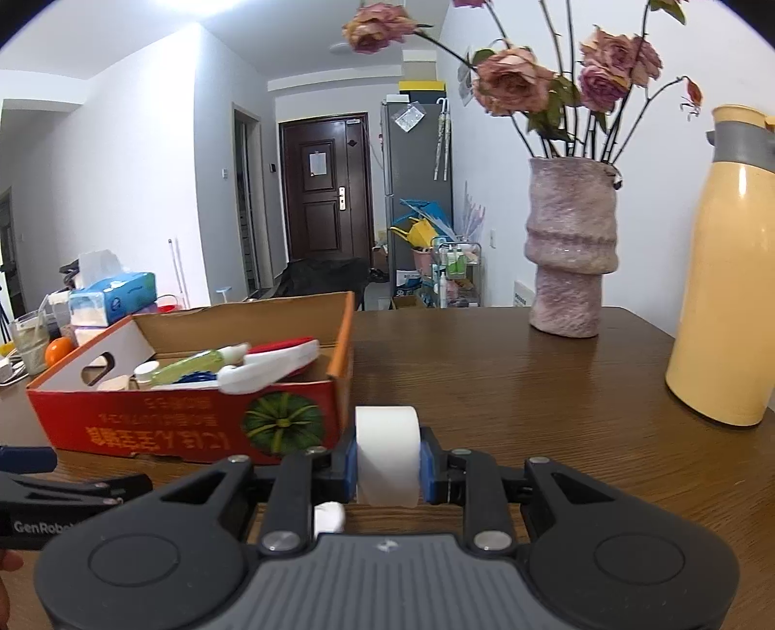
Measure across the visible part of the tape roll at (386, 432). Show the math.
Actual size ≈ 3.8 cm
Opposite edges: (387, 406), (387, 506)
Size in the image = 506 - 406 = 100 px
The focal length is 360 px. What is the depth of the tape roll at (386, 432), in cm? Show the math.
Distance = focal length * actual size / size in the image = 360 * 3.8 / 100 = 13.7 cm
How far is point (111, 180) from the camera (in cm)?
217.6
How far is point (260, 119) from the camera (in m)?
3.405
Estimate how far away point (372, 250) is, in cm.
458.4
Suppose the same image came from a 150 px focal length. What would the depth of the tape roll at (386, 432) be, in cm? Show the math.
Distance = focal length * actual size / size in the image = 150 * 3.8 / 100 = 5.7 cm
